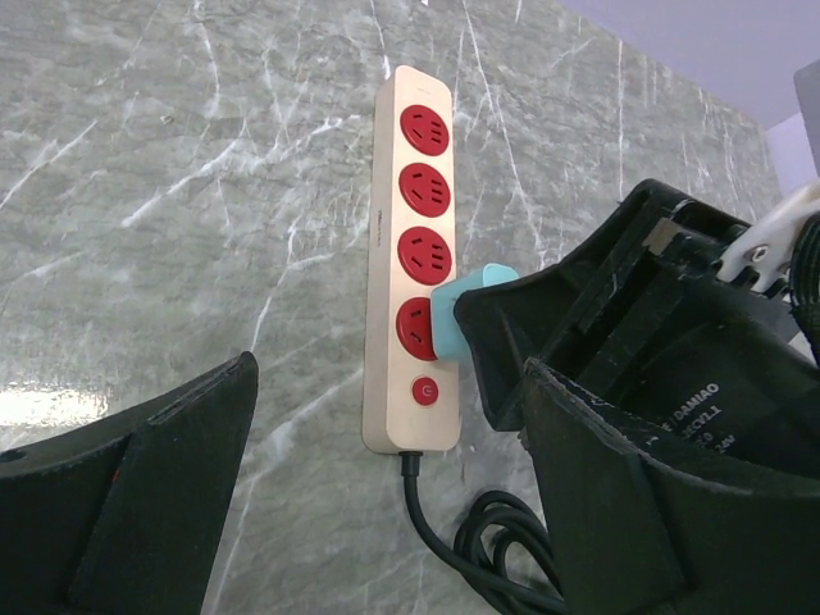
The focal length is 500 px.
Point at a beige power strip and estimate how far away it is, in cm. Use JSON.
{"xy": [410, 180], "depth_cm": 30.5}
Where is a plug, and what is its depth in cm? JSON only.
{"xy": [446, 328], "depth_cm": 25.6}
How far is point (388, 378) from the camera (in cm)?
26.1
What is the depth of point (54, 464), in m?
0.07
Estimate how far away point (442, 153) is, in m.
0.33
